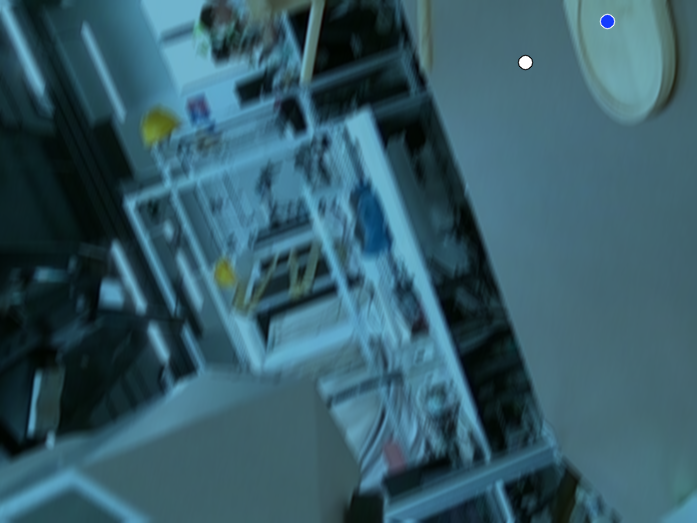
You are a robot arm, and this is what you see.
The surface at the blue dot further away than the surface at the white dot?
nope
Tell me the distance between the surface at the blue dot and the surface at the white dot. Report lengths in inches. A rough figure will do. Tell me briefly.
That's roughly 9 in.
